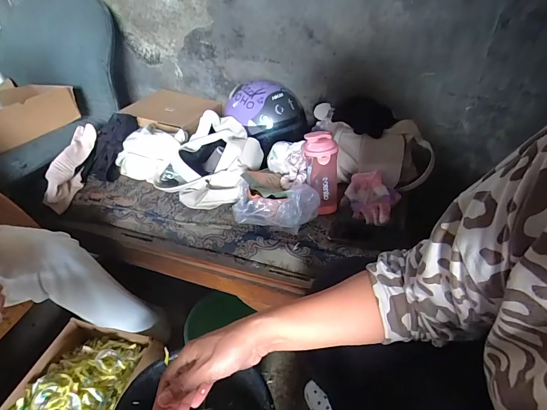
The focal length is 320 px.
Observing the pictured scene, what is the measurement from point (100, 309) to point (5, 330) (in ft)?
0.56

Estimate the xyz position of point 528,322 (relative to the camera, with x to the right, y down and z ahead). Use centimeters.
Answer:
(17.4, 8.0, 21.5)

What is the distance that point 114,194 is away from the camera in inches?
33.99

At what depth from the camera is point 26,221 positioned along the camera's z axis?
0.73 m

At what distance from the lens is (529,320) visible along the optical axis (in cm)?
21.3

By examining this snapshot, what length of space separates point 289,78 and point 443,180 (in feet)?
1.90

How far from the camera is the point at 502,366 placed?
26.5cm

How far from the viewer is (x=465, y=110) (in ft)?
2.84

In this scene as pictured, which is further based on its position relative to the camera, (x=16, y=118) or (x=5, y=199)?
(x=16, y=118)

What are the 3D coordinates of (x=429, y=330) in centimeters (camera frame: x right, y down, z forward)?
(17.0, 13.7, 34.5)

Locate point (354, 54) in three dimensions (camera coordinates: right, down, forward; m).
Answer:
(0.226, -0.421, 0.886)

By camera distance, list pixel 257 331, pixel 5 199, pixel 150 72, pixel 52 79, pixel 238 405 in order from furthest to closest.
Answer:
pixel 150 72
pixel 52 79
pixel 5 199
pixel 238 405
pixel 257 331

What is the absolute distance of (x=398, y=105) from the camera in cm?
88.3

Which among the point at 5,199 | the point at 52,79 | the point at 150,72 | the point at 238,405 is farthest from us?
the point at 150,72

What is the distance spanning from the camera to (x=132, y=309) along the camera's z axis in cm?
74.6

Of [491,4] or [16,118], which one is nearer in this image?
[491,4]

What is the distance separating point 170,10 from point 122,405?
3.450ft

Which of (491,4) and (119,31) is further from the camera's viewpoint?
(119,31)

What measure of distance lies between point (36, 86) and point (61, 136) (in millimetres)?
227

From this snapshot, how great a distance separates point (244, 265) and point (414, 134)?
515mm

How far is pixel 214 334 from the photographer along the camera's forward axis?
35.7 centimetres

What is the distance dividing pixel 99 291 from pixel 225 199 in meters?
0.34

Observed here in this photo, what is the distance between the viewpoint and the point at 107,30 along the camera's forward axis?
0.99 metres
